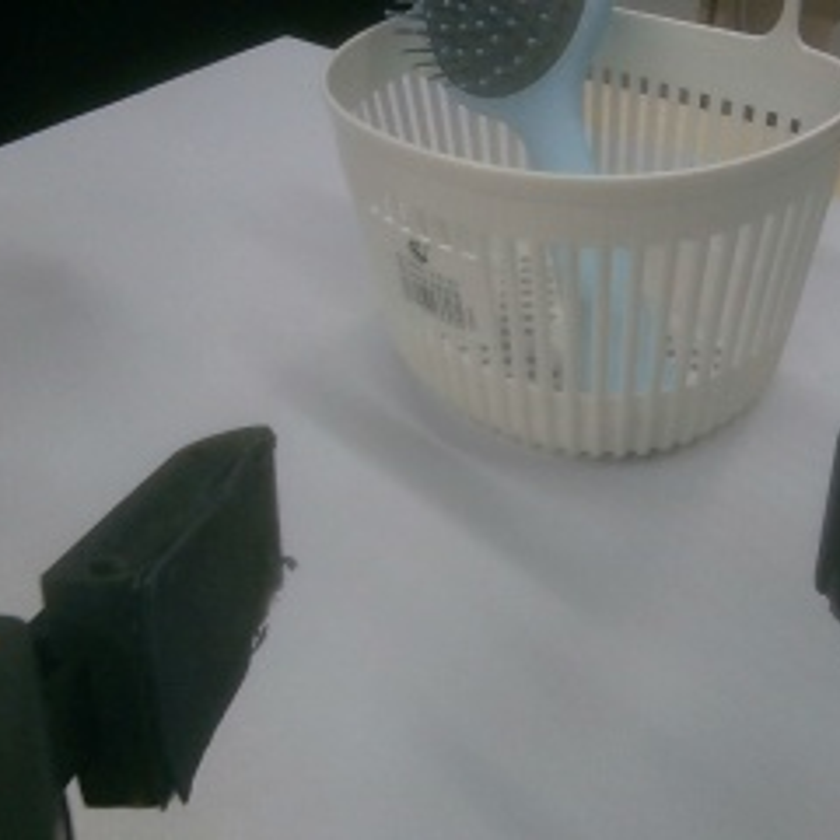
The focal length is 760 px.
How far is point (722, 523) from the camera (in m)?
0.227
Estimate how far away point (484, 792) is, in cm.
17.7
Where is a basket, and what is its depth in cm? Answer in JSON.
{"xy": [589, 292], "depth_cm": 19.6}
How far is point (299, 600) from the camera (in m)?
0.219
